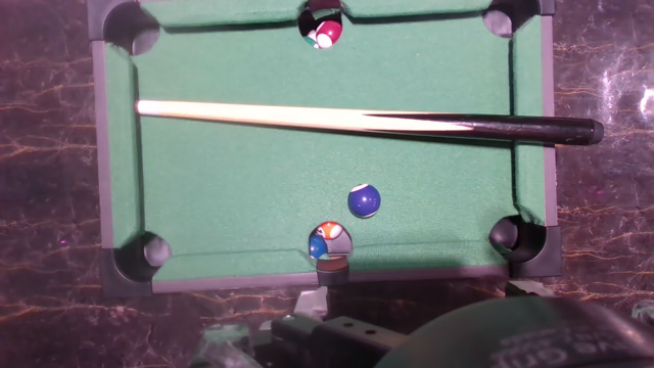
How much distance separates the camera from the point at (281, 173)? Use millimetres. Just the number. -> 368
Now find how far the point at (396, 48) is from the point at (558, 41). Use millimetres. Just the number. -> 164
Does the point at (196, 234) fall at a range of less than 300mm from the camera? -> no
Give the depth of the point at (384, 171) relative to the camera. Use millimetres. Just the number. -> 367
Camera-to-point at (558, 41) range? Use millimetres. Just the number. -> 419
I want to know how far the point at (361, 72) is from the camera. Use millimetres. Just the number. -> 365
